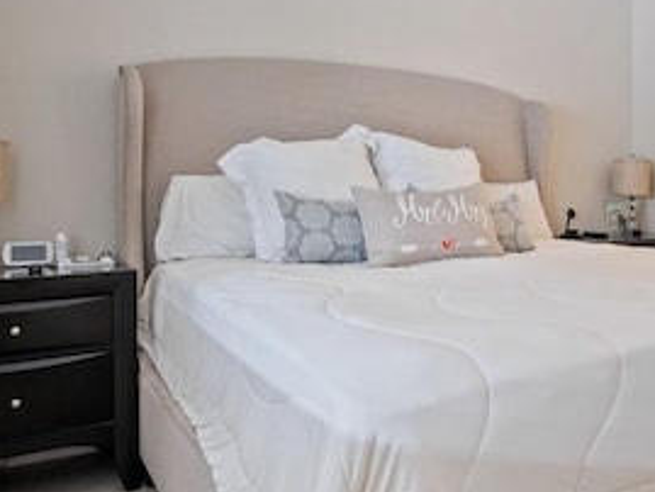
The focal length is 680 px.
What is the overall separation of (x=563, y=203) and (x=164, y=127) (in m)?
2.30

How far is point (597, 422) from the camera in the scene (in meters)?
1.13

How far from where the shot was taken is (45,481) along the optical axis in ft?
9.10

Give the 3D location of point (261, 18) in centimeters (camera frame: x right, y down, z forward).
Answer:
(-29, -106, 316)

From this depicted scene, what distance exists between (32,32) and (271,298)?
177cm

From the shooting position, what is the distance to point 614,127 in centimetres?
399

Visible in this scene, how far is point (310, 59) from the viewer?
3.24m

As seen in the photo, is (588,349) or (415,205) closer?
(588,349)

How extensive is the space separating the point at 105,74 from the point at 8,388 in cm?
127

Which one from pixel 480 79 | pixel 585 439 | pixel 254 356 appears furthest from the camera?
pixel 480 79

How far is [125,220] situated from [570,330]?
2.03m

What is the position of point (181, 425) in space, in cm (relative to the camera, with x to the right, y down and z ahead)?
(-36, 46, 194)

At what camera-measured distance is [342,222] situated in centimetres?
256

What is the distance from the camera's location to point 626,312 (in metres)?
1.42

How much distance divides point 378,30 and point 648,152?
1921 mm

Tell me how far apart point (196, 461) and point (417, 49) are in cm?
241

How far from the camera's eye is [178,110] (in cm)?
296

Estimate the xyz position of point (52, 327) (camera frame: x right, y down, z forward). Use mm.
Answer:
(-869, 251, 2485)

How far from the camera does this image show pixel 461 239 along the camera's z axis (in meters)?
2.51

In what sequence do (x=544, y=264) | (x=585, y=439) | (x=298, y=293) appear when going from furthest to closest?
(x=544, y=264), (x=298, y=293), (x=585, y=439)

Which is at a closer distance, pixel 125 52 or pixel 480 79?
pixel 125 52

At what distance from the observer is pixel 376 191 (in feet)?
8.32

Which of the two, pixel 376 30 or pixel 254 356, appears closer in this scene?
pixel 254 356
